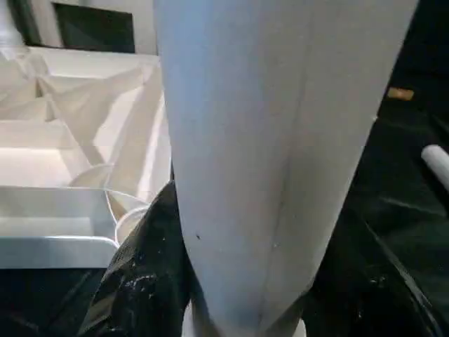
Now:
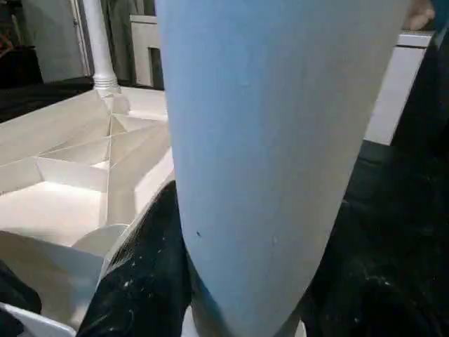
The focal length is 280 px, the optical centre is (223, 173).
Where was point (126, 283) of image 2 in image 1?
on the gripper
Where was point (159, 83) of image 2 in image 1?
[69, 44]
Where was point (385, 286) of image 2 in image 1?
on the gripper
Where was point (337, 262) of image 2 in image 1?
on the gripper
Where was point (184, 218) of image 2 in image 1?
on the gripper
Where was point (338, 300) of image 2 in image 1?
on the gripper
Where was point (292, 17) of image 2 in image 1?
out of view
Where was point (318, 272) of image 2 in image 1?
on the gripper
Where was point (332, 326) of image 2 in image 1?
on the gripper
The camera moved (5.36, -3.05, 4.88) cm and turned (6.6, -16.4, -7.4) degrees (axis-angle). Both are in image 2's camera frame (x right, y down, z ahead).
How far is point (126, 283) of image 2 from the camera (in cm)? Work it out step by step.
Match in image 1: it moves with the camera, so can't triangulate
Depth by eye: about 5.7 cm
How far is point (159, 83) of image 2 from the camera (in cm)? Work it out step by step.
Match in image 1: (69, 44)
Lens distortion: small
Without the rotation = (69, 44) rotated by (-6.6, 16.4, 7.4) degrees = (178, 80)
Shift in x = 178 - 159 = 19 px
Pixels from centre = 178 - 223 = -45 px
Depth = (focal length * move right - pixels from centre * move ahead) / shift = (280 * 5.36 - (-45) * 4.88) / 19 = (1500.8 - (-219.6)) / 19 = 1720.4 / 19 = 90.5 cm
